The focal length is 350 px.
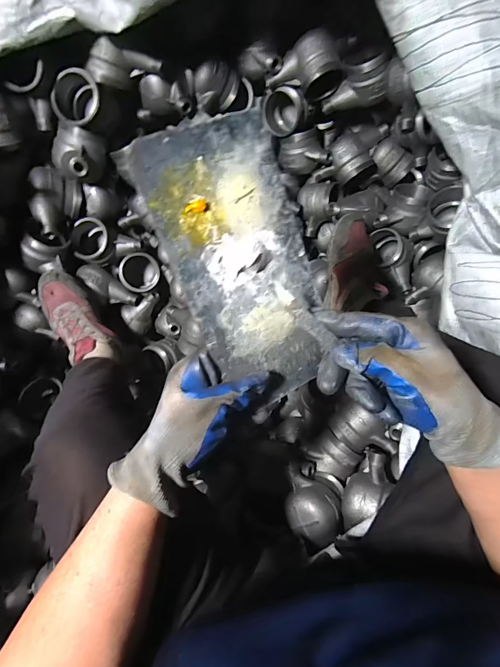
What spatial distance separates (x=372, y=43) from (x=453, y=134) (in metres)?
0.277

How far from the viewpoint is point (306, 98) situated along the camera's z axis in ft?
2.042

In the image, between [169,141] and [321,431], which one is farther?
[321,431]

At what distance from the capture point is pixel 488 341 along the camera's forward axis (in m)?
0.467

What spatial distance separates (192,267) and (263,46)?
551 mm

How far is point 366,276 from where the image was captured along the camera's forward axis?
658 millimetres

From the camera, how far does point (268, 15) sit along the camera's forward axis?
57.7 centimetres

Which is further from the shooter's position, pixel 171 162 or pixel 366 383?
pixel 366 383

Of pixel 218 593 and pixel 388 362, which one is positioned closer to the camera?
pixel 388 362

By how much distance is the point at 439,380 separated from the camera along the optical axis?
253mm

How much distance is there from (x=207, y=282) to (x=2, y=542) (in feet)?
2.084

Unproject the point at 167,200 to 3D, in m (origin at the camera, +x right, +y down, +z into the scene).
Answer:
(-0.062, -0.100, 0.263)

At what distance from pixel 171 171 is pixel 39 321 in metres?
0.560

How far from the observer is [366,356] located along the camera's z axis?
27.1 centimetres

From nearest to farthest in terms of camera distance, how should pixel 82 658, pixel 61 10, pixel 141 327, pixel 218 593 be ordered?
pixel 82 658, pixel 218 593, pixel 61 10, pixel 141 327

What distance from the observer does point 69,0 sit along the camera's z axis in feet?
1.442

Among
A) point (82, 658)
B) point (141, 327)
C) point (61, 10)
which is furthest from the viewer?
point (141, 327)

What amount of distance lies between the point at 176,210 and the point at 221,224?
3.8 centimetres

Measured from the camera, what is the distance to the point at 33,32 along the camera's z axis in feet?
1.488

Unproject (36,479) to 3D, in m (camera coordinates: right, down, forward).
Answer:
(-0.186, 0.127, 0.304)

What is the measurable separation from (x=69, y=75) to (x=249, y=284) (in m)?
0.503

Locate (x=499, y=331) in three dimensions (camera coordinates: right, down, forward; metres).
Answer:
(0.316, -0.003, 0.442)

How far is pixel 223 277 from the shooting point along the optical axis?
0.950 ft
